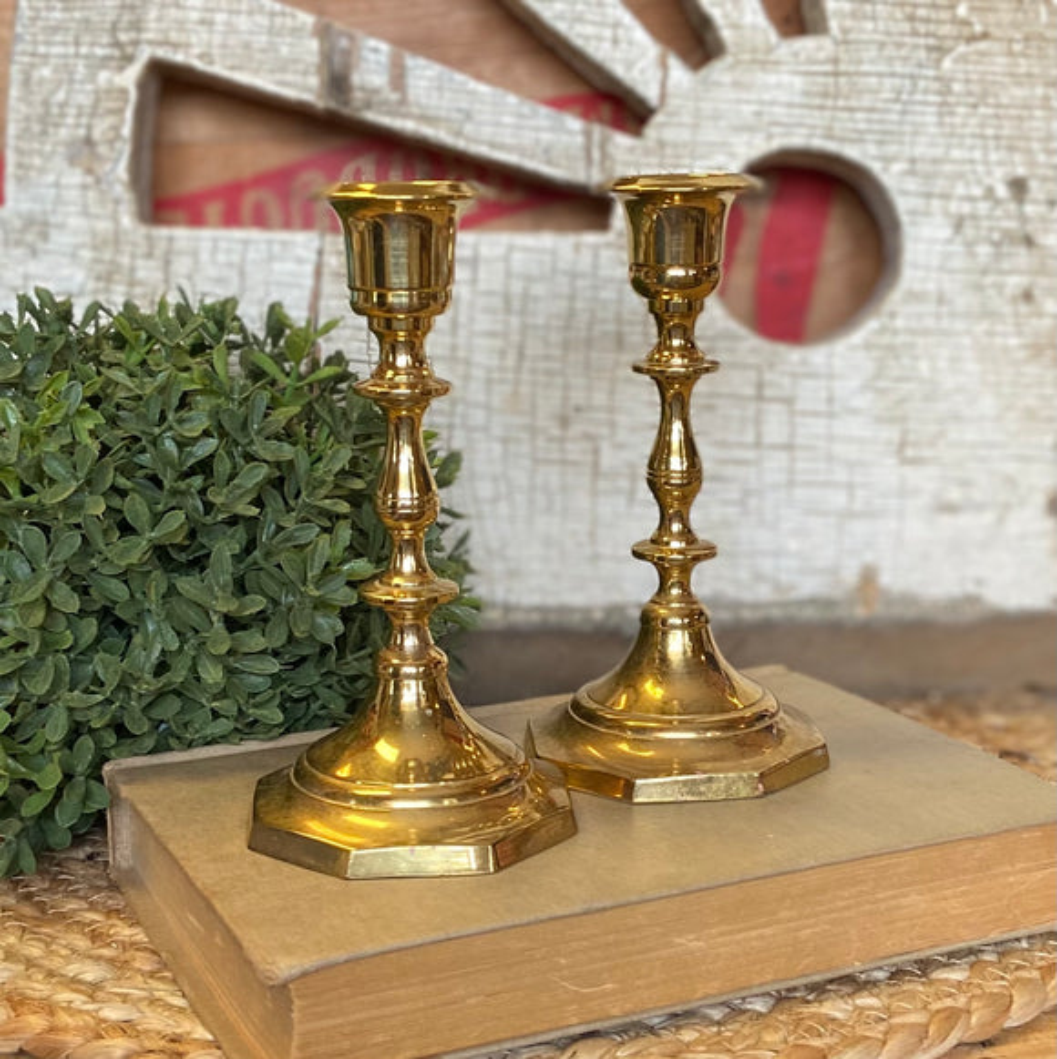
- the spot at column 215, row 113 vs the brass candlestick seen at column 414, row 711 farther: the spot at column 215, row 113
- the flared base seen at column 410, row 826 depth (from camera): 61 centimeters
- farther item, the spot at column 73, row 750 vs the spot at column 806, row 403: the spot at column 806, row 403
